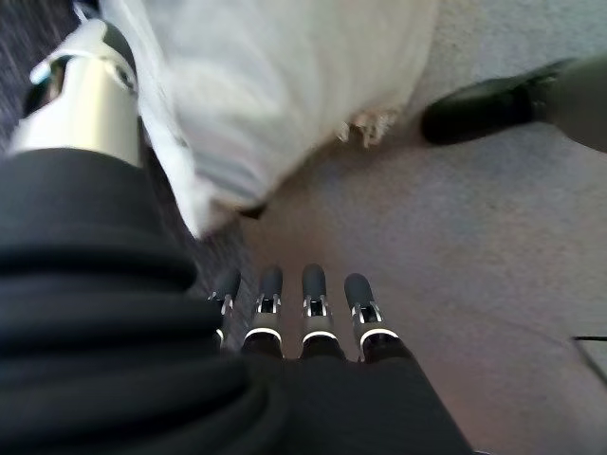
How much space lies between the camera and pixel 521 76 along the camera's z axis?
1.206 feet

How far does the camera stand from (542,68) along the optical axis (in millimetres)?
356

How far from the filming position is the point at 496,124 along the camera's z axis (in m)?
0.373

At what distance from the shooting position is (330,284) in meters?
0.598

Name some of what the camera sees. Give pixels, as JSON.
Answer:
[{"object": "cushion", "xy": [266, 94]}]

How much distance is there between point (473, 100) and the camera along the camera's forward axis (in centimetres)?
37.8

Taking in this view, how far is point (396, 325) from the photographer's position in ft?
1.893
